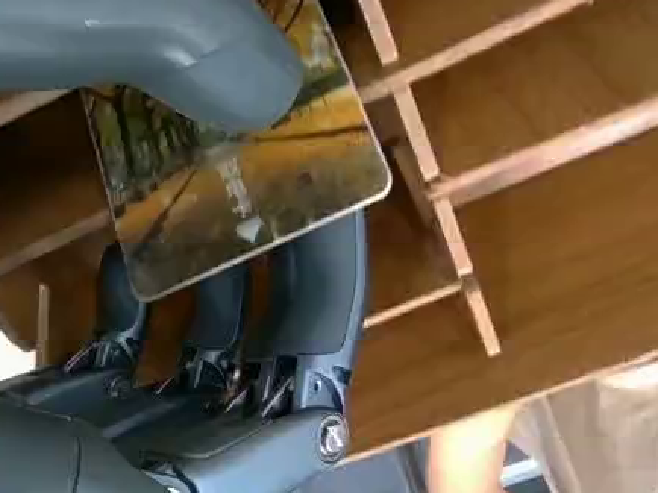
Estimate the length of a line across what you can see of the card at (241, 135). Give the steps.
Actual size ≈ 5.4 cm
Opposite edges: (108, 196), (353, 85)
Size in pixels = √((353 − 108)² + (196 − 85)²) = 269 px
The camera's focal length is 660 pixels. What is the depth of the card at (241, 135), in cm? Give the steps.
Distance from the camera = focal length × actual size ÷ size in pixels = 660 × 5.4 ÷ 269 = 13.2 cm
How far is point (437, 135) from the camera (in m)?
0.144
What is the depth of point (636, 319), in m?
0.161
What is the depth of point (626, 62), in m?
0.136
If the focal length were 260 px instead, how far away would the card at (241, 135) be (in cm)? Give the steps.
Distance from the camera = focal length × actual size ÷ size in pixels = 260 × 5.4 ÷ 269 = 5.2 cm
